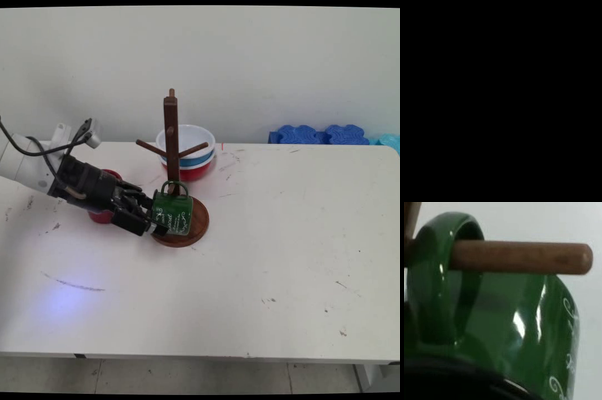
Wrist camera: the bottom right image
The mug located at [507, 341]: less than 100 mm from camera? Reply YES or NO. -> NO
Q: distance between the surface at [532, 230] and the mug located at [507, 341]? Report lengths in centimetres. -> about 25.2 cm
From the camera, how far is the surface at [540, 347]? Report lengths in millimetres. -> about 185 mm
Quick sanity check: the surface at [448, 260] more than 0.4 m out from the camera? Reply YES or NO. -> NO
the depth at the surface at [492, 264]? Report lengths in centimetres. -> about 16.4 cm
